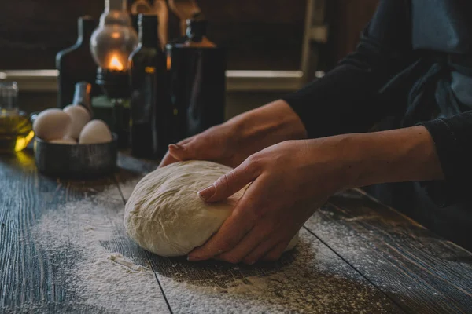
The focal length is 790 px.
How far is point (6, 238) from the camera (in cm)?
93.9
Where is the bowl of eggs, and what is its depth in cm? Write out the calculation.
Location: (73, 144)
Edge pixels: (33, 128), (116, 161)
Apparent size = √((116 − 33)² + (161 − 128)²) = 89 px
Actual size ≈ 12.9 cm
Distance from the camera = focal length × actual size / apparent size = 790 × 12.9 / 89 = 114.5 cm
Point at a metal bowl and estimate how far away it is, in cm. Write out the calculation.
Location: (76, 158)
Edge pixels: (35, 158), (116, 158)
Apparent size = 116 − 35 = 81 px
Actual size ≈ 11.9 cm
Distance from the camera = focal length × actual size / apparent size = 790 × 11.9 / 81 = 116.1 cm
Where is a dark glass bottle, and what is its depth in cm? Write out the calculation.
Location: (149, 93)
Edge pixels: (146, 16), (151, 157)
Apparent size = √((151 − 146)² + (157 − 16)²) = 141 px
Actual size ≈ 22.7 cm
Distance from the camera = focal length × actual size / apparent size = 790 × 22.7 / 141 = 127.2 cm
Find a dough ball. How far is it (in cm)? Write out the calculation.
Location: (178, 208)
Edge pixels: (124, 224), (242, 191)
Apparent size = √((242 − 124)² + (224 − 191)²) = 123 px
Actual size ≈ 14.1 cm
Distance from the camera = focal length × actual size / apparent size = 790 × 14.1 / 123 = 90.6 cm
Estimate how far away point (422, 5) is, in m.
1.094
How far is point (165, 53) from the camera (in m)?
1.259
